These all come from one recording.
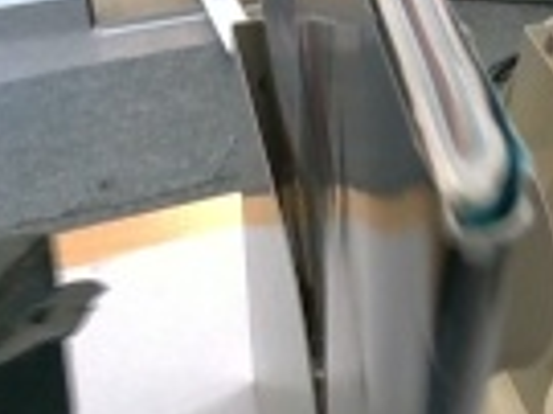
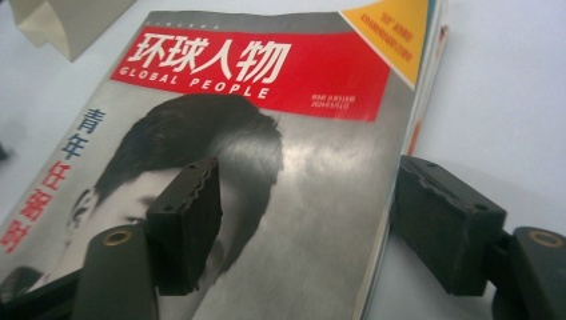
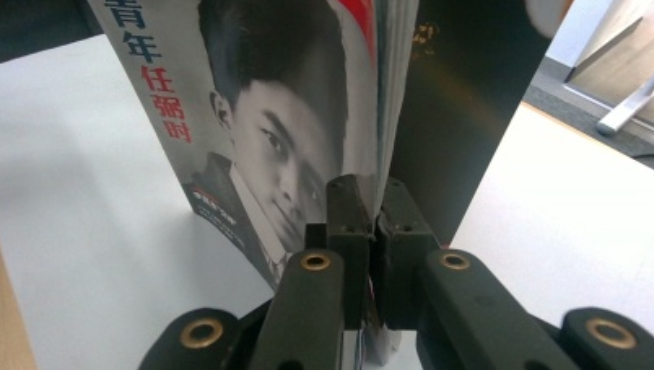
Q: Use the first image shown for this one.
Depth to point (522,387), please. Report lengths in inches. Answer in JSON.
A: {"result_in": 13.5}
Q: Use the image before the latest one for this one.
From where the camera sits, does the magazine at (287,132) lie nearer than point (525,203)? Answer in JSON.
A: {"result": false}
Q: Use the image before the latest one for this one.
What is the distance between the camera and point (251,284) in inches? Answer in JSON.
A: {"result_in": 4.4}
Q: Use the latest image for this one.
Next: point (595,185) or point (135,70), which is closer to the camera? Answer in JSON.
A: {"result": "point (135,70)"}
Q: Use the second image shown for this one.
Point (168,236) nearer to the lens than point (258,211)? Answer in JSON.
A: {"result": true}
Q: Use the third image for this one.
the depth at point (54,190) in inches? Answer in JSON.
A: {"result_in": 12.8}
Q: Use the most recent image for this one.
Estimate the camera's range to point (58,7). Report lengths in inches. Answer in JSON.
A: {"result_in": 38.3}
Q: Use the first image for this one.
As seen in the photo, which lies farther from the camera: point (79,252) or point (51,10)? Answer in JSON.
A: {"result": "point (51,10)"}
